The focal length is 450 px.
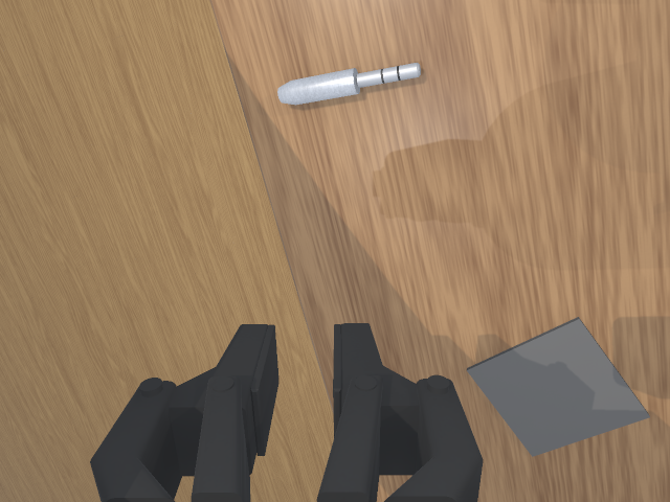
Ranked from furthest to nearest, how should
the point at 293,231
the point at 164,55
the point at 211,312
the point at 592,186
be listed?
the point at 211,312
the point at 164,55
the point at 293,231
the point at 592,186

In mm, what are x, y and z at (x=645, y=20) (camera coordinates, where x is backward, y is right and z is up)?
(-180, 123, 92)

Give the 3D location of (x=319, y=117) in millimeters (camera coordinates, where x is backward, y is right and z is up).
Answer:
(-233, -8, 69)

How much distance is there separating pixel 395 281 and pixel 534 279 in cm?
7.1

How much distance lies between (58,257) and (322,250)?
148.9cm

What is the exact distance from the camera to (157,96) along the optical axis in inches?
45.22

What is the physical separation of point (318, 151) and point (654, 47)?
151 millimetres

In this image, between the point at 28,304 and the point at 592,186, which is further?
the point at 28,304

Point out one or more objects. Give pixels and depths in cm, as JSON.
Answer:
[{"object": "tile", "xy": [557, 389], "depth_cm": 24.2}, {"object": "plug", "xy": [341, 84], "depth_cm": 21.2}]

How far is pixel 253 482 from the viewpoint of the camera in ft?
5.05

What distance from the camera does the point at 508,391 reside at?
251 millimetres

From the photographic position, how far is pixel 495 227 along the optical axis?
0.738 ft

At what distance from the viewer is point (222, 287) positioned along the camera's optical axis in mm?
1294

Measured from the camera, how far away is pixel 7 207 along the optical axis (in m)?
1.45

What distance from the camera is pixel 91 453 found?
177.2 cm

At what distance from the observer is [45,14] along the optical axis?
3.824ft

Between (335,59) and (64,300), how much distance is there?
160.4 cm

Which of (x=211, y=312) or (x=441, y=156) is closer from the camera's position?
(x=441, y=156)
